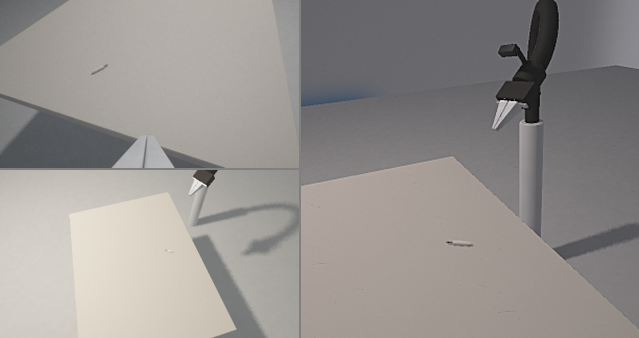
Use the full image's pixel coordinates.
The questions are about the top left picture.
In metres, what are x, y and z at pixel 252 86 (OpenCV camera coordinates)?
(0.234, 0.006, 0.378)

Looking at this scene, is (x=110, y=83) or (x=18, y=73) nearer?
(x=110, y=83)

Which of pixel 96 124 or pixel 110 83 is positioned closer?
pixel 96 124

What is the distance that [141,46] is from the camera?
1.733ft

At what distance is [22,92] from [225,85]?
524 millimetres

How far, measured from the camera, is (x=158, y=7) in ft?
2.293

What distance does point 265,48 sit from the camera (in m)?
0.458

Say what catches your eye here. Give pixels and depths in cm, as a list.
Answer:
- plug [99, 68]: 47.0 cm

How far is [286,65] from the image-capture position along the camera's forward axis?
123.4cm

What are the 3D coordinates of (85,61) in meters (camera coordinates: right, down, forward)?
(-0.195, -0.069, 0.511)

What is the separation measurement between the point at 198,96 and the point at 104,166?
76.4 cm

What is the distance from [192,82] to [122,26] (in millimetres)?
367

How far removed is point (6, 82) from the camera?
1.601 ft

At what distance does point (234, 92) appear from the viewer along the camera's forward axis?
0.374m

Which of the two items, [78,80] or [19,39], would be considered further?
[19,39]

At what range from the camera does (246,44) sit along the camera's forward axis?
1.567 ft

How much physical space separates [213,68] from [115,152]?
30.05 inches

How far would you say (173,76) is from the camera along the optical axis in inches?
16.79
